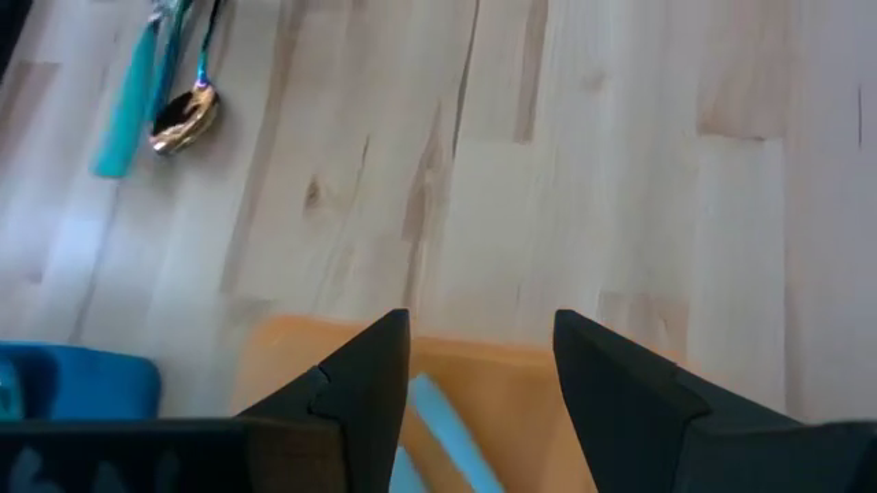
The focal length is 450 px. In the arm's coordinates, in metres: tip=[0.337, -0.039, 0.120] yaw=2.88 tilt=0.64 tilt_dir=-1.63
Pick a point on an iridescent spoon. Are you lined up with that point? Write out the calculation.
Iridescent spoon: at (184, 121)
Going straight down, the gripper lands at: (499, 353)
Gap right in the image ≈ -0.194 m
Gap up in the image ≈ 0.146 m
Image right, in the arm's axes = (cos(yaw), sin(yaw)) = (cos(2.88), sin(2.88)) = (-0.966, 0.259)
Image up, in the arm's axes = (-sin(yaw), cos(yaw)) = (-0.259, -0.966)
Move = gap right * image right + gap up * image up = -0.194 * (-0.966, 0.259) + 0.146 * (-0.259, -0.966) = (0.150, -0.191) m
Target = tip + move = (0.337, -0.039) + (0.150, -0.191) = (0.487, -0.230) m
Distance to move = sqrt(0.150^2 + (-0.191)^2) = 0.243 m
Lined up (within 0.02 m)? 0.243 >= 0.02, so no
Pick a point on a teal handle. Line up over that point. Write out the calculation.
Teal handle: at (124, 136)
Going straight down, the gripper lands at: (499, 353)
Gap right in the image ≈ -0.252 m
Gap up in the image ≈ 0.149 m
Image right, in the arm's axes = (cos(yaw), sin(yaw)) = (cos(2.88), sin(2.88)) = (-0.966, 0.259)
Image up, in the arm's axes = (-sin(yaw), cos(yaw)) = (-0.259, -0.966)
Move = gap right * image right + gap up * image up = -0.252 * (-0.966, 0.259) + 0.149 * (-0.259, -0.966) = (0.205, -0.209) m
Target = tip + move = (0.337, -0.039) + (0.205, -0.209) = (0.542, -0.248) m
Distance to move = sqrt(0.205^2 + (-0.209)^2) = 0.293 m
Lined up before the move (within 0.02 m)? 0.293 >= 0.02, so no
